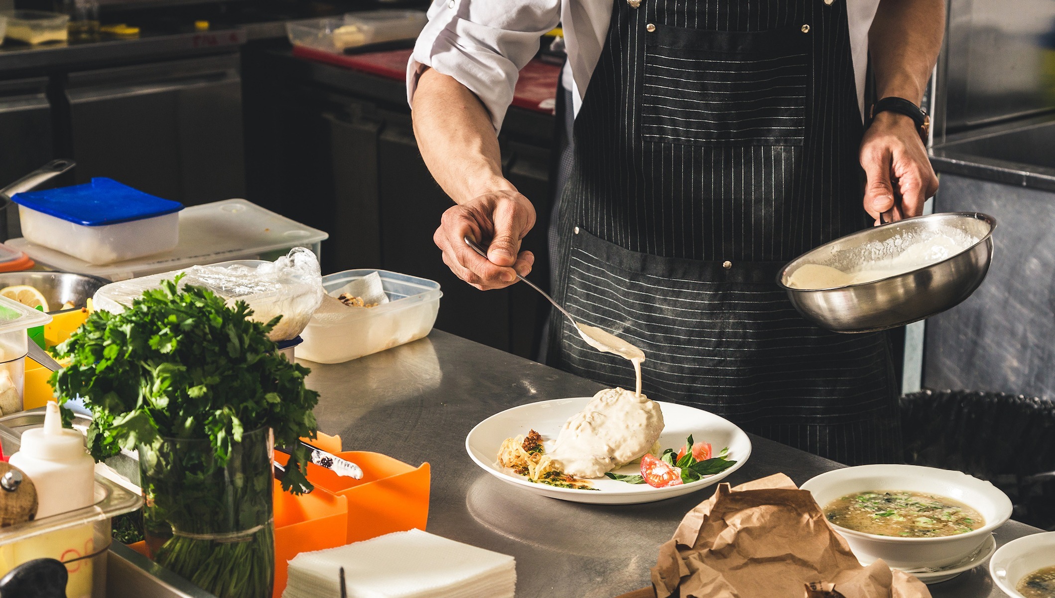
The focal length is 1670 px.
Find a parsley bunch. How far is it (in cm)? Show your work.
Location: (186, 376)
Edge pixels: (57, 349), (312, 406)
Span in pixels = √((312 − 57)² + (406 − 349)²) = 261 px
Real span ≈ 20.9 cm
Depth = focal length × real span ÷ span in pixels = 1670 × 20.9 ÷ 261 = 133.7 cm
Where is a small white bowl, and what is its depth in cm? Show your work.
Location: (916, 484)
Edge pixels: (802, 488), (1006, 520)
Span in pixels = √((1006 − 802)² + (520 − 488)²) = 206 px
Real span ≈ 18.9 cm
Depth = focal length × real span ÷ span in pixels = 1670 × 18.9 ÷ 206 = 153.2 cm
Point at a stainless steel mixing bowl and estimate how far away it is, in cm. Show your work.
Location: (896, 288)
Edge pixels: (792, 303), (990, 248)
Span in pixels = √((990 − 792)² + (303 − 248)²) = 205 px
Real span ≈ 20.6 cm
Depth = focal length × real span ÷ span in pixels = 1670 × 20.6 ÷ 205 = 167.8 cm
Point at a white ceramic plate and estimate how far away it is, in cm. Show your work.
Location: (604, 487)
Edge pixels: (465, 445), (750, 451)
Span in pixels = √((750 − 465)² + (451 − 445)²) = 285 px
Real span ≈ 29.6 cm
Depth = focal length × real span ÷ span in pixels = 1670 × 29.6 ÷ 285 = 173.4 cm
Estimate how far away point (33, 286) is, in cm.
203.3
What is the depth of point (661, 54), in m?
1.974
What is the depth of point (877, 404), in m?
2.011
